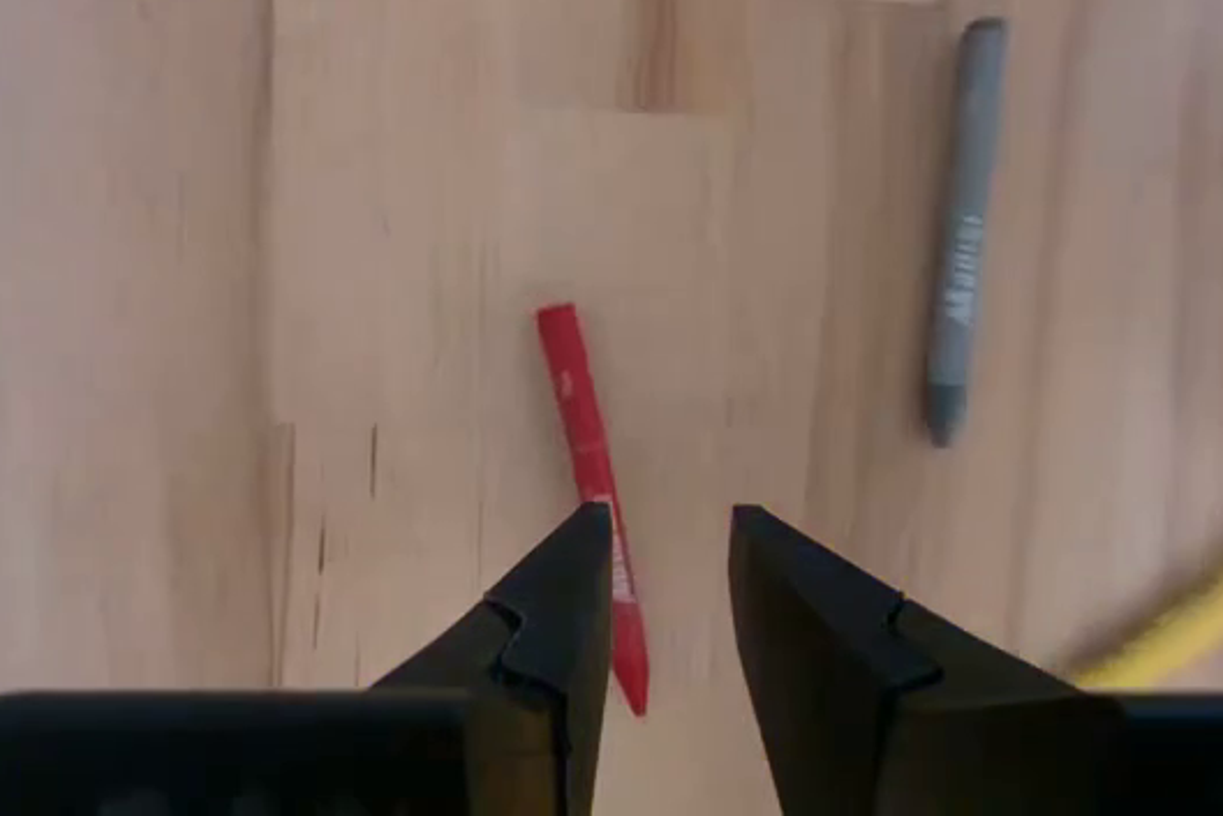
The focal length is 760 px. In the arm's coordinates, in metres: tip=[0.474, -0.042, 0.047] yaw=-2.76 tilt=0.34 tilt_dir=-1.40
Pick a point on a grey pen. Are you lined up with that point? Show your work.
Grey pen: at (960, 227)
Going straight down, the gripper lands at: (643, 487)
Error right in the image: about 0.066 m
Error up in the image: about 0.055 m
Image right, in the arm's axes = (cos(yaw), sin(yaw)) = (cos(-2.76), sin(-2.76)) = (-0.928, -0.372)
Image up, in the arm's axes = (-sin(yaw), cos(yaw)) = (0.372, -0.928)
Move = error right * image right + error up * image up = 0.066 * (-0.928, -0.372) + 0.055 * (0.372, -0.928) = (-0.041, -0.076) m
New position = tip + move = (0.474, -0.042) + (-0.041, -0.076) = (0.433, -0.118) m
Length of the move = sqrt((-0.041)^2 + (-0.076)^2) = 0.086 m
Lined up (within 0.02 m)? 0.086 >= 0.02, so no
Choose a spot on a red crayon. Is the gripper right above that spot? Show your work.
Red crayon: at (586, 431)
Going straight down, the gripper lands at: (643, 487)
Error right in the image: about -0.012 m
Error up in the image: about 0.012 m
Image right, in the arm's axes = (cos(yaw), sin(yaw)) = (cos(-2.76), sin(-2.76)) = (-0.928, -0.372)
Image up, in the arm's axes = (-sin(yaw), cos(yaw)) = (0.372, -0.928)
Move = error right * image right + error up * image up = -0.012 * (-0.928, -0.372) + 0.012 * (0.372, -0.928) = (0.016, -0.007) m
New position = tip + move = (0.474, -0.042) + (0.016, -0.007) = (0.490, -0.049) m
Length of the move = sqrt(0.016^2 + (-0.007)^2) = 0.017 m
Lined up (within 0.02 m)? 0.017 < 0.02, so yes
